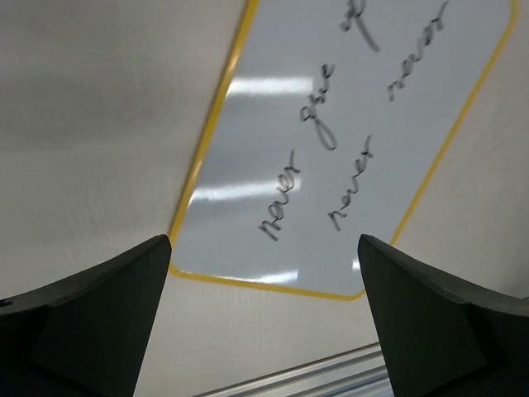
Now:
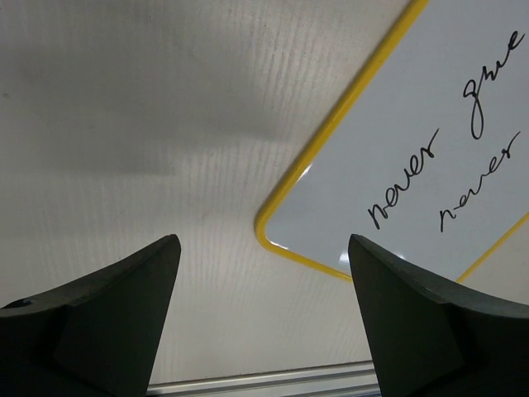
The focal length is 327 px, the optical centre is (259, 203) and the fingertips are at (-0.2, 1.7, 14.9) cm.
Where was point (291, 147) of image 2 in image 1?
[171, 188]
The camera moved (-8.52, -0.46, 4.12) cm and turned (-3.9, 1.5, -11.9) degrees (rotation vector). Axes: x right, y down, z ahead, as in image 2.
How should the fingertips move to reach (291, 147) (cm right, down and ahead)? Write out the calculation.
Same point in image 1: (171, 188)
Lens distortion: small
With the camera's turn undone = (171, 188) rotated by (3.9, -1.5, 11.9) degrees = (169, 147)
Shift in x = 169 - 291 = -122 px
Pixels from centre = 169 - 259 = -90 px
Depth = (focal length * move right - pixels from centre * move ahead) / shift = (327 * (-8.52) - (-90) * 4.12) / (-122) = (-2786.04 - (-370.8)) / (-122) = -2415.24 / (-122) = 19.8 cm
Right of the camera = (x - centre x) * depth / focal length = (291 - 259) * 19.8 / 327 = 1.9 cm
Down from the camera = (y - centre y) * depth / focal length = (147 - 203) * 19.8 / 327 = -3.4 cm
Offset = (right, down, depth) - fingertips = (1.9, -3.4, 19.8) - (-0.2, 1.7, 14.9) = (2.1, -5.1, 4.9) cm
Between the fingers? no
